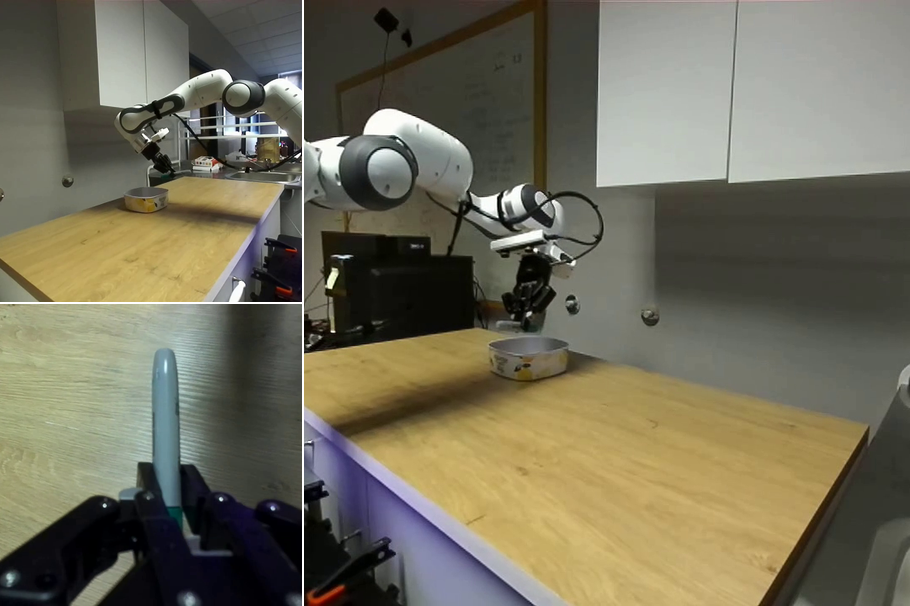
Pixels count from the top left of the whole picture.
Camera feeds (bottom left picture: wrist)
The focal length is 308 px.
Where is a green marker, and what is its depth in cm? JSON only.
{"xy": [165, 409], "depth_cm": 16.7}
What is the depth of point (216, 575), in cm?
8.7
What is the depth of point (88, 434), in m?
0.331
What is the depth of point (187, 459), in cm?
30.0
